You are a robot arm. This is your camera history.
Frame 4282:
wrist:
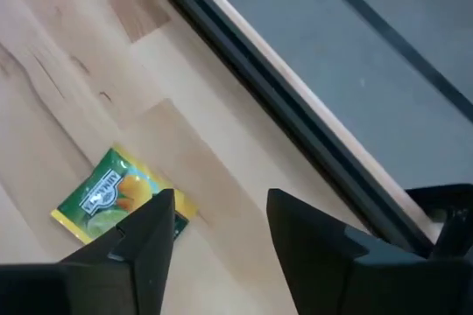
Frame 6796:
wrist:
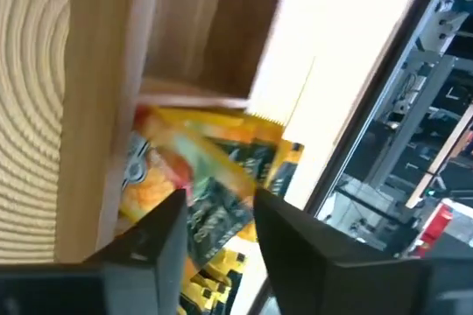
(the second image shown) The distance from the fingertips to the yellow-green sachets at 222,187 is 0.3 in.
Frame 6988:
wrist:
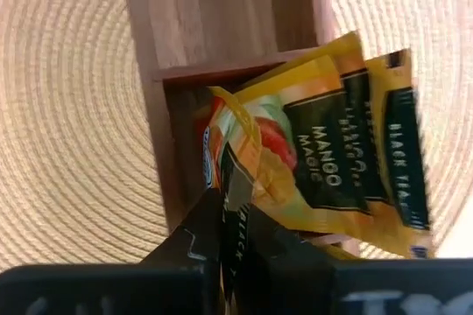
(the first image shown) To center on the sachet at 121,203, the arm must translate left.
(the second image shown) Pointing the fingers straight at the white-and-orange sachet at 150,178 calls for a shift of 1.2 in to the left and 0.3 in up.
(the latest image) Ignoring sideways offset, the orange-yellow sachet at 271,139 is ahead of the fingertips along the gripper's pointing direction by 0.5 in.
